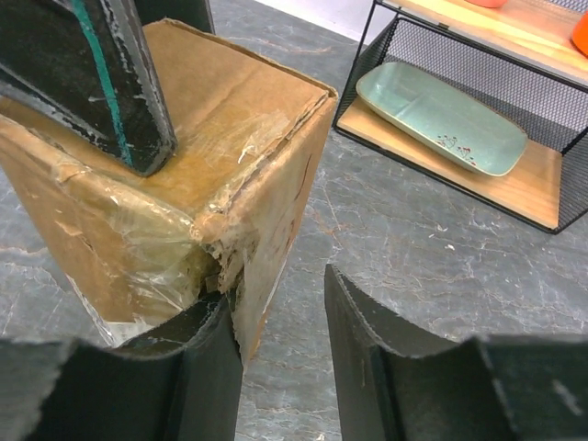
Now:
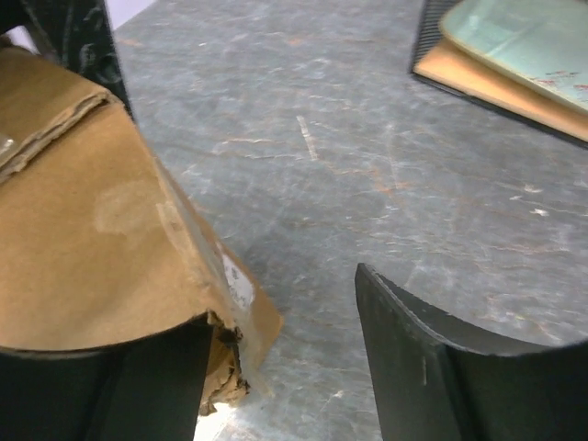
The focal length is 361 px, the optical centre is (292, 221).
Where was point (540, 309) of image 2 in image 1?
[467, 327]
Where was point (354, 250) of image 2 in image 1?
[311, 290]
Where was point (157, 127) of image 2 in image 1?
hidden
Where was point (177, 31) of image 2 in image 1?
hidden
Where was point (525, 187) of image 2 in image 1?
[438, 227]
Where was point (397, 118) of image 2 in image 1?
[328, 166]
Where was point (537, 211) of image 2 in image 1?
[449, 246]
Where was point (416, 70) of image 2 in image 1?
[339, 124]
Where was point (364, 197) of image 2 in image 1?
[311, 238]
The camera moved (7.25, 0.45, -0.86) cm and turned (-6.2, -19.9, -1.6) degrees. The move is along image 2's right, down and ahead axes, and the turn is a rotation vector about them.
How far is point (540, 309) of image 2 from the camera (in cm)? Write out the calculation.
In image 1: (467, 327)
Lens distortion: small
Corrected for the turn = (467, 327) rotated by (6.2, 19.9, 1.6) degrees = (649, 317)
Shift in x = 649 - 540 = 109 px
Pixels from centre = 649 - 292 = 357 px
Depth = (focal length * move right - pixels from centre * move ahead) / shift = (361 * 7.25 - 357 * (-0.86)) / 109 = (2617.25 - (-307.02)) / 109 = 2924.27 / 109 = 26.8 cm
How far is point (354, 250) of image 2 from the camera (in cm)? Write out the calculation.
In image 1: (311, 290)
Lens distortion: small
Corrected for the turn = (311, 290) rotated by (6.2, 19.9, 1.6) degrees = (442, 256)
Shift in x = 442 - 354 = 88 px
Pixels from centre = 442 - 292 = 150 px
Depth = (focal length * move right - pixels from centre * move ahead) / shift = (361 * 7.25 - 150 * (-0.86)) / 88 = (2617.25 - (-129)) / 88 = 2746.25 / 88 = 31.2 cm
